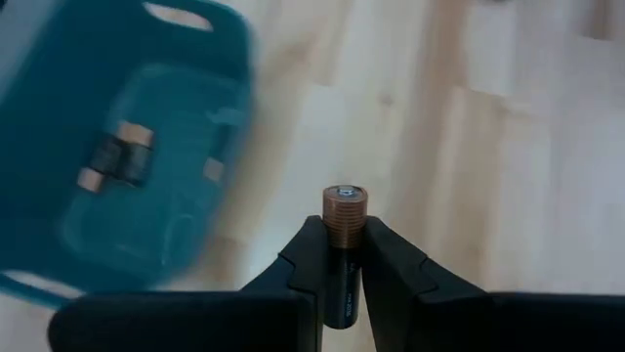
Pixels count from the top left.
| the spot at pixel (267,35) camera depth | 30.0 centimeters |
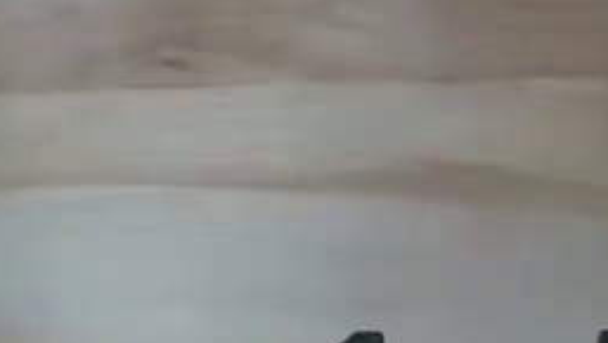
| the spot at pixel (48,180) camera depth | 15.7 centimeters |
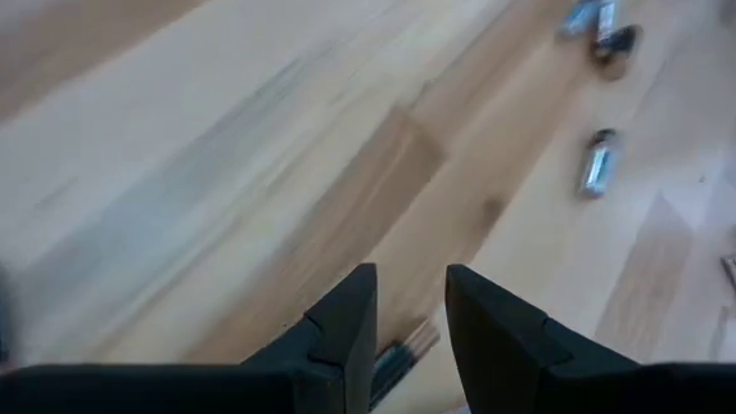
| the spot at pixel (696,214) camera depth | 30.2 centimeters |
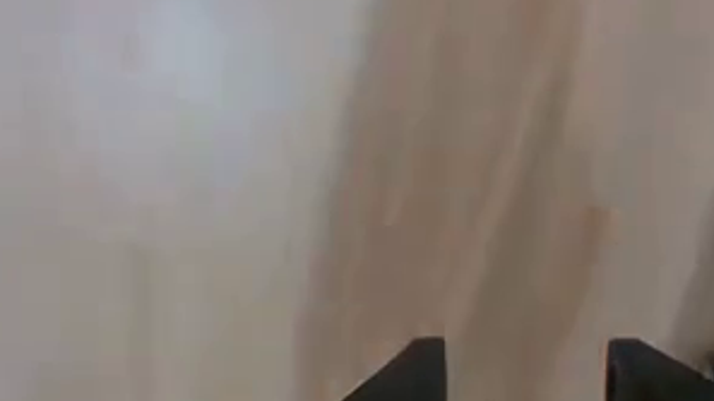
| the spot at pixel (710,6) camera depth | 17.5 centimeters |
